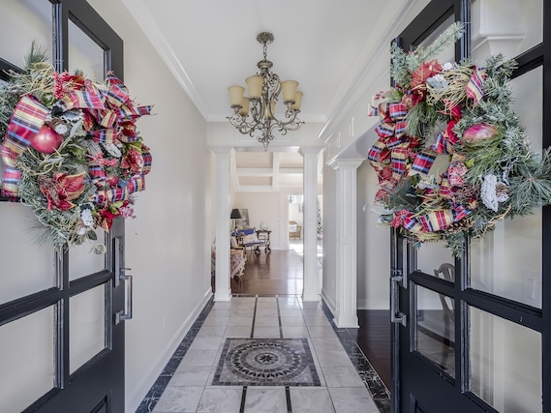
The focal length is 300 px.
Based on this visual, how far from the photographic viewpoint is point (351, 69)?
297cm

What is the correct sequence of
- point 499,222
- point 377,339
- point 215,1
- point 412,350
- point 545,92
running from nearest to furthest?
point 545,92
point 499,222
point 412,350
point 215,1
point 377,339

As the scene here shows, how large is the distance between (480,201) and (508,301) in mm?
310

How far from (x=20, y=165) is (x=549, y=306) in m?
1.41

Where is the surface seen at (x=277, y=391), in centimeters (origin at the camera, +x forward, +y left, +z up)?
(238, -1, -147)

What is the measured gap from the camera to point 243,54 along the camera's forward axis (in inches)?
104

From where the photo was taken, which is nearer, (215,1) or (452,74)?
(452,74)

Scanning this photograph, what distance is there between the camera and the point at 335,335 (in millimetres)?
3483

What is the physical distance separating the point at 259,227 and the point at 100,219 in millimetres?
10052

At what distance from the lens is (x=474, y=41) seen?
103 centimetres

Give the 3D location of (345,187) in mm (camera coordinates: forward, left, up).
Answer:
(3858, -884, 248)

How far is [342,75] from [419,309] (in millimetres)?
2541

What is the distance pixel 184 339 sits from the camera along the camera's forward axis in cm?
325

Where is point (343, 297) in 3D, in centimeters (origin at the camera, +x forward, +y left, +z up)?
(381, -85, -115)

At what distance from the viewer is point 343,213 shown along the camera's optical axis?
386 centimetres

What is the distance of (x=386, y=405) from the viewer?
7.37 ft

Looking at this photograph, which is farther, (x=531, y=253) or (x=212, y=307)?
(x=212, y=307)

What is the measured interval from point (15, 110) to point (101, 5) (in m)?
1.30

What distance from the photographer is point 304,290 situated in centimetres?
477

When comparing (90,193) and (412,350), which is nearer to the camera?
(90,193)

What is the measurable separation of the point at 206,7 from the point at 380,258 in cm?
379

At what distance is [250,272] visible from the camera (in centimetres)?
698

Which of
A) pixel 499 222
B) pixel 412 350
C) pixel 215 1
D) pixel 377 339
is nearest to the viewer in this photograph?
pixel 499 222
